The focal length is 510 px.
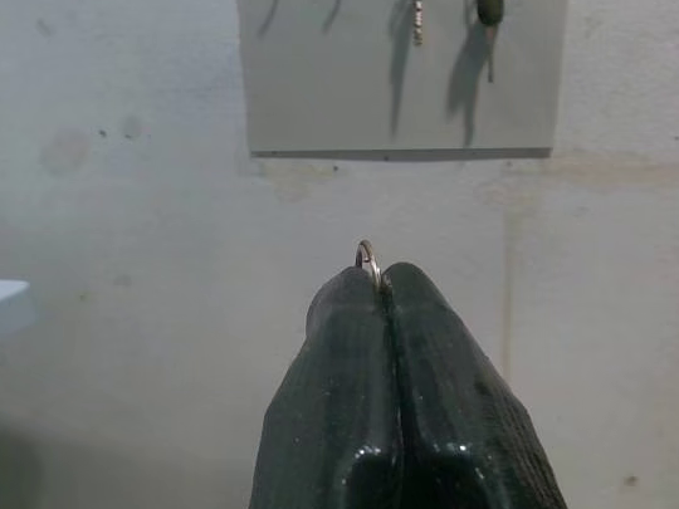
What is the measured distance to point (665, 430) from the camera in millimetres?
516

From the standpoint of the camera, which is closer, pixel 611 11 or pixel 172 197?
pixel 611 11

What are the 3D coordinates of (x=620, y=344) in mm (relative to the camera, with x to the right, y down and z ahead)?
(279, 90, 502)

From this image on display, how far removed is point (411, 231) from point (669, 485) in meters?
0.384

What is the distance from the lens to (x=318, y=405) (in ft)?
0.197

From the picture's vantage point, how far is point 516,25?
0.436m

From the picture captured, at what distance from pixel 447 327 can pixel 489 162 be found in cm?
43.5

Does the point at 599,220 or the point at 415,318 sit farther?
the point at 599,220

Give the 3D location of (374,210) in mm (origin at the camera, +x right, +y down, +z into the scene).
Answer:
(35, -45, 517)

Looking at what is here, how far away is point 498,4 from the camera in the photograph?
0.424 metres

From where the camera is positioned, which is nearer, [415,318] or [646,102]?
[415,318]

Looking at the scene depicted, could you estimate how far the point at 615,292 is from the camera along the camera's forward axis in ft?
1.601

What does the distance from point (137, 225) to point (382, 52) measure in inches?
13.49

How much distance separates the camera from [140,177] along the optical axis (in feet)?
1.887

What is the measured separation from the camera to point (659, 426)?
1.694 ft

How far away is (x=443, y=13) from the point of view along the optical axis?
0.443 metres

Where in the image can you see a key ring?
(366, 258)

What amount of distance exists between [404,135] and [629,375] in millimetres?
330
